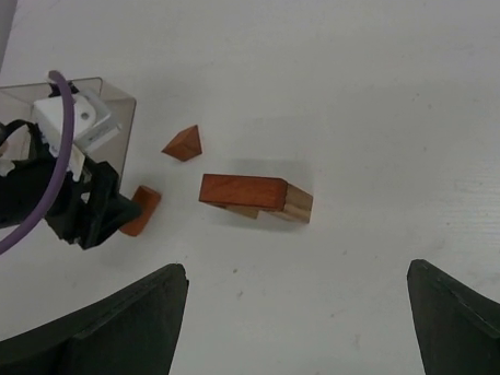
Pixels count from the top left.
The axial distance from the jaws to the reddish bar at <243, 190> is 7.8 inches.
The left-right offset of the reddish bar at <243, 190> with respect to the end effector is 2.3 inches to the left.
